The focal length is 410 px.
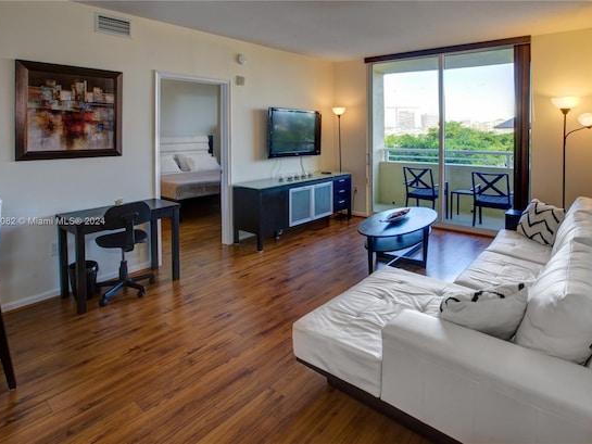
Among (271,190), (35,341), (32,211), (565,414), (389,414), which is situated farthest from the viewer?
(271,190)

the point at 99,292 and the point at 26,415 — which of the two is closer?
the point at 26,415

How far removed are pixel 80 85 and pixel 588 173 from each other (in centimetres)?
541

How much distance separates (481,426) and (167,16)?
414 centimetres

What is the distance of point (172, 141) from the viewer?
799cm

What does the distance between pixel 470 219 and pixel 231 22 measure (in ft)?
13.3

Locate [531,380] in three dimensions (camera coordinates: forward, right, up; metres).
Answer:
(1.36, 0.79, -0.53)

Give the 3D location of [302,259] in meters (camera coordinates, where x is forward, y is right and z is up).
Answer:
(4.64, 0.08, -0.43)

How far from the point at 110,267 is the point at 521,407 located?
371 cm

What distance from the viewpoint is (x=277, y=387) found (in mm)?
2309

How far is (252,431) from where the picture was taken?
6.45ft

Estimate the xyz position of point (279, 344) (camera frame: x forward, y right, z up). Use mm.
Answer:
(2787, -108, -823)

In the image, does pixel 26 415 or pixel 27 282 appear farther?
pixel 27 282

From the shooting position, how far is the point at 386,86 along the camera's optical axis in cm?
643

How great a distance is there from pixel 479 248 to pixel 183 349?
3748 mm

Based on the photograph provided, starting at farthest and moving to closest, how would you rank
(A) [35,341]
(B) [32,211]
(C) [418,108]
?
(C) [418,108], (B) [32,211], (A) [35,341]

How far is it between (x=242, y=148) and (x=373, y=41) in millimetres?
2106

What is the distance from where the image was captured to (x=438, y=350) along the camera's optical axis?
61.7 inches

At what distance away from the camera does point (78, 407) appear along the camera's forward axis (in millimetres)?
2192

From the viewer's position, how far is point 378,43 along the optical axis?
207 inches

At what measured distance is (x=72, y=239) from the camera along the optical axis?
3.75 m

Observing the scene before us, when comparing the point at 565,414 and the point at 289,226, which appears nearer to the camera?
the point at 565,414

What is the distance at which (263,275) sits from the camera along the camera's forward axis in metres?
4.17
